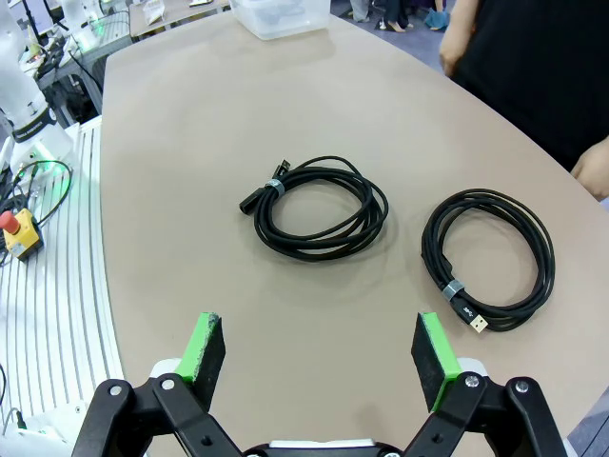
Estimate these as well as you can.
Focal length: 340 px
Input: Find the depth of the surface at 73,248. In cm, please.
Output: 56.7 cm
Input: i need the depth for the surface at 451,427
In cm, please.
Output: 7.2 cm
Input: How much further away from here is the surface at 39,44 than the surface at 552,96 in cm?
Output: 118.3 cm
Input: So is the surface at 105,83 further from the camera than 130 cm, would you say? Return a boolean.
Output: false
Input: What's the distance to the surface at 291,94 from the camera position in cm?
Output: 52.5 cm
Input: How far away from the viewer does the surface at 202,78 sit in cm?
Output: 59.7 cm
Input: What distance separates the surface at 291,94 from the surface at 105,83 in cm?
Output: 50.3 cm
